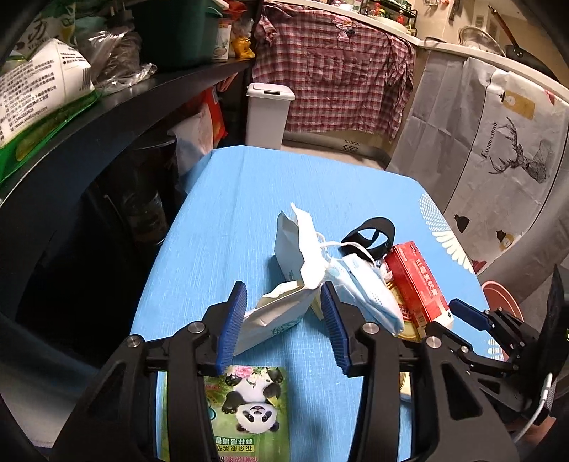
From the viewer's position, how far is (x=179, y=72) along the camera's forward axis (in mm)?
242

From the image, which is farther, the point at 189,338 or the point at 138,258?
the point at 138,258

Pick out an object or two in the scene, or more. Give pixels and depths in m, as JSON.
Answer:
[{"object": "crumpled white tissue pack", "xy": [274, 316], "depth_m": 0.115}, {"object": "blue table", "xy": [221, 213], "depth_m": 0.266}, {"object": "blue face mask", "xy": [366, 288], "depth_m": 0.151}]

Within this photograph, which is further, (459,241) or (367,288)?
(459,241)

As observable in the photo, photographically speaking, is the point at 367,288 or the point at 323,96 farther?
the point at 323,96

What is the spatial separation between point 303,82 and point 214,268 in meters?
1.013

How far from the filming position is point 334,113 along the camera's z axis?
3.244ft

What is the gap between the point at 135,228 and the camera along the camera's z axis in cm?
32.9

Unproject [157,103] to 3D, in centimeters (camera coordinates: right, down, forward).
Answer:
(-13.0, -13.1, 16.7)

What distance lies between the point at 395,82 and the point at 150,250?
3.993ft

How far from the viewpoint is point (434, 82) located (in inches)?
24.96

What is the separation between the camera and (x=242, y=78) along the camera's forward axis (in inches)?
32.88

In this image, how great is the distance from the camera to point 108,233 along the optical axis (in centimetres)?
27.2

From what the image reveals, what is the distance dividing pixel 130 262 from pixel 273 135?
2.569ft

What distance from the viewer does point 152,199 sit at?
0.323 m

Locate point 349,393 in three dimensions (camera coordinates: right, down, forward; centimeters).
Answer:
(5.5, 13.9, 14.4)

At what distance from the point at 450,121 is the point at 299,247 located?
0.875m

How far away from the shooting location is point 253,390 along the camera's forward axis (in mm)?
125
